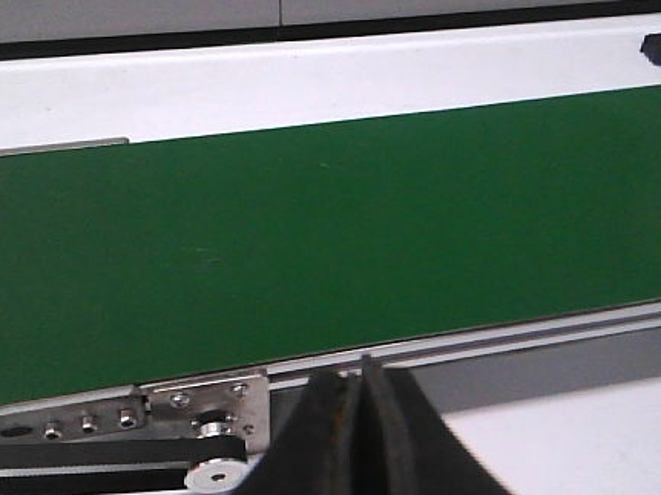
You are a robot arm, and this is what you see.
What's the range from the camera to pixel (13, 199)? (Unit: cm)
Roughly 38cm.

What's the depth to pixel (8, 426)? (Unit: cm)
Roughly 30cm.

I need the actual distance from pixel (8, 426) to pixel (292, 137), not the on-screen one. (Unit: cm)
Roughly 20cm.

